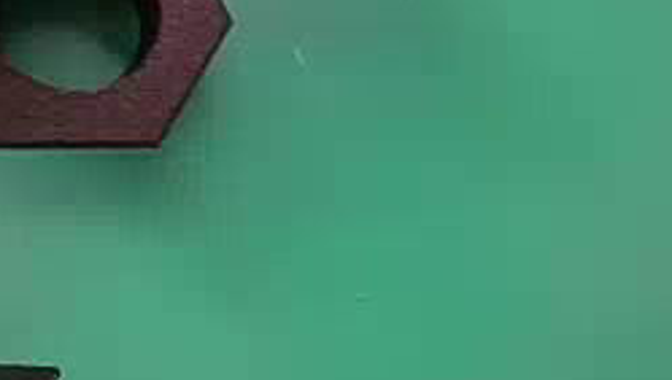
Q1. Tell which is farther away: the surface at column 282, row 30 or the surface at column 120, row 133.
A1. the surface at column 282, row 30

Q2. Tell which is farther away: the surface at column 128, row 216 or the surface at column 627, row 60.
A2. the surface at column 627, row 60

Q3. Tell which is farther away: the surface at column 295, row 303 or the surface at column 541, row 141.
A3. the surface at column 541, row 141

